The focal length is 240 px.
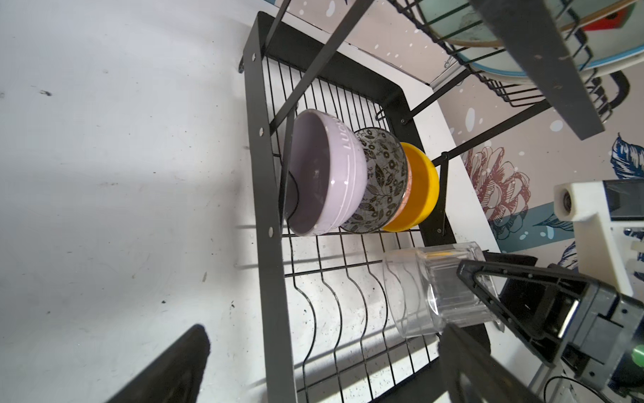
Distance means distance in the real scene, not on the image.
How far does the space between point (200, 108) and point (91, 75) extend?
0.301ft

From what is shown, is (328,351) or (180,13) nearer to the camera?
(328,351)

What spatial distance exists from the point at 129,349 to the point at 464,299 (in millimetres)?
275

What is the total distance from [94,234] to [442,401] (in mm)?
418

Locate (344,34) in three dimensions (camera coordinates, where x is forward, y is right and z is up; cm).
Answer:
(14.8, 1.4, 9.7)

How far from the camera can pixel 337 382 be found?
247mm

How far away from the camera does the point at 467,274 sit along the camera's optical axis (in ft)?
0.676

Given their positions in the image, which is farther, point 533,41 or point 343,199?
point 343,199

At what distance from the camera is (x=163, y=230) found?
21.1 centimetres

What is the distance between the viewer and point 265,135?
0.226 metres

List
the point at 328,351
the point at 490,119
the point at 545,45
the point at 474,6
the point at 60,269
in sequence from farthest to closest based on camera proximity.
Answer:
the point at 490,119 > the point at 328,351 > the point at 60,269 > the point at 545,45 > the point at 474,6

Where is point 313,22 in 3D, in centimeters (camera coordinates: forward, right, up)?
(50.7, -1.8, 35.7)

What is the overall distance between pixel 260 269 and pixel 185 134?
0.154 m

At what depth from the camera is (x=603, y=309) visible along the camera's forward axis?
6.28 inches

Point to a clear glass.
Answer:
[425, 284]

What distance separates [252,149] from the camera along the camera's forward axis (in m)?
0.254

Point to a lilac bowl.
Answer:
(315, 174)

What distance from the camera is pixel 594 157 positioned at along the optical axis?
50.7cm

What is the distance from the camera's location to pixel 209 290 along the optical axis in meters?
0.215
